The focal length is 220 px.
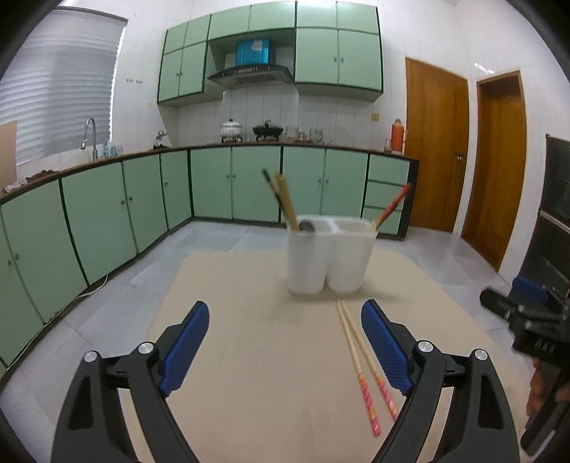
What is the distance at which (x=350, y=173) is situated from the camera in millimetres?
1712

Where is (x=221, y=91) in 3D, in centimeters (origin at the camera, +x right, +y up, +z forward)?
(-73.0, 172.7, 198.5)

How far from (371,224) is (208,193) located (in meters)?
1.963

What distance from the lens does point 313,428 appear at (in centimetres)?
16.7

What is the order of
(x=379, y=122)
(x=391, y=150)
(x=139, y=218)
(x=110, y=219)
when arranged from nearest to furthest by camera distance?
1. (x=110, y=219)
2. (x=139, y=218)
3. (x=391, y=150)
4. (x=379, y=122)

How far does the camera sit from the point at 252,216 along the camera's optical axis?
2.055 meters

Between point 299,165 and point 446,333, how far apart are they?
5.602ft

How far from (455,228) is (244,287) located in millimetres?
2873

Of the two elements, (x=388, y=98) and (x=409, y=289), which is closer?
(x=409, y=289)

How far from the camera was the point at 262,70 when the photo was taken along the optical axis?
4.985ft

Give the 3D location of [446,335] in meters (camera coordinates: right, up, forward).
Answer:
(0.274, -0.158, 0.270)

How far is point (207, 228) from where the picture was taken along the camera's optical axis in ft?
6.569

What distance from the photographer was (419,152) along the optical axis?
76.14 inches

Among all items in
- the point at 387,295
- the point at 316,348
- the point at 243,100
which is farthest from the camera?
the point at 243,100

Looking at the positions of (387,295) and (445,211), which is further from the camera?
(445,211)

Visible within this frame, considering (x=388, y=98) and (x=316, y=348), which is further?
(x=388, y=98)

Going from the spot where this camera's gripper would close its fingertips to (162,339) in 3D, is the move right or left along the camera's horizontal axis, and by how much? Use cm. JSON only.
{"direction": "left", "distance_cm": 5.0}

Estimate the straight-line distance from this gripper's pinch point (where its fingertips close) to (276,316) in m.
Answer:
0.219

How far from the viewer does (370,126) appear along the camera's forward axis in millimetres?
1954

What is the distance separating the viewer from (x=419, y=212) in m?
2.223

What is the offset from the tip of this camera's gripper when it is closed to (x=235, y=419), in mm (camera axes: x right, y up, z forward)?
(-53, -156, 42)

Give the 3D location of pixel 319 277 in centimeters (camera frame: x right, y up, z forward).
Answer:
(5.9, -6.1, 37.4)

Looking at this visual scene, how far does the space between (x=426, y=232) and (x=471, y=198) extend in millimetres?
764

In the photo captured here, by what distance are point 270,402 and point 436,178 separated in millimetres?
2691

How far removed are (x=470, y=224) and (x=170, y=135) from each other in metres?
3.853

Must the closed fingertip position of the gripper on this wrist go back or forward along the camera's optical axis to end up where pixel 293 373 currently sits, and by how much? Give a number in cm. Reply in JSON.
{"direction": "forward", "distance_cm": 10.6}

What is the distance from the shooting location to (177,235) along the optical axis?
71.78 inches
